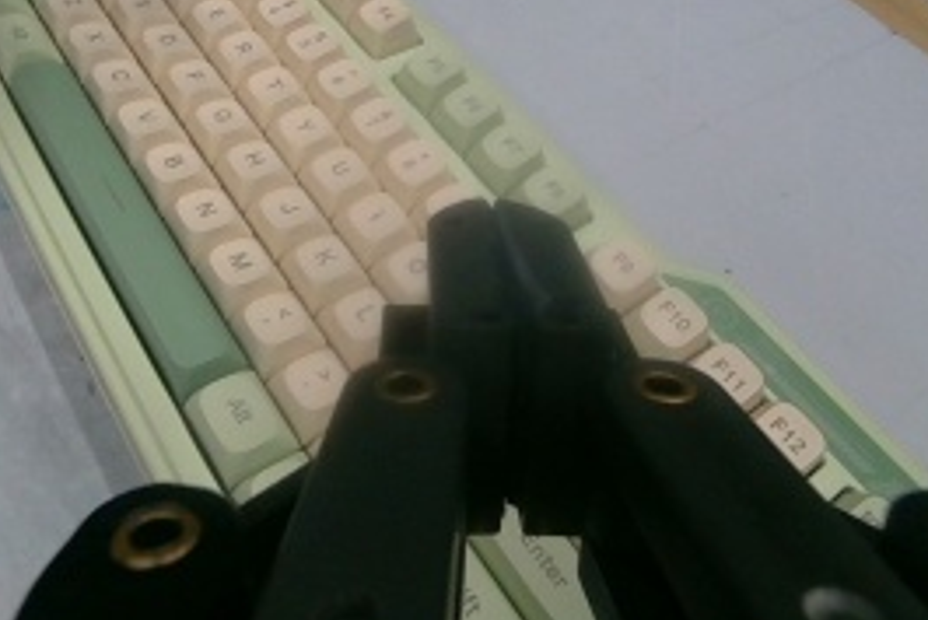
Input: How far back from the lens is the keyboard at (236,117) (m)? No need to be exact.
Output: About 0.22m.
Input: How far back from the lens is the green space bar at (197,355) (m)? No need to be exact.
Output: About 0.17m.
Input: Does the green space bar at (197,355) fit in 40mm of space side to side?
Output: Yes.
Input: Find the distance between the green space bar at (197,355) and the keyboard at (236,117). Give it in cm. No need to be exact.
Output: About 8cm.
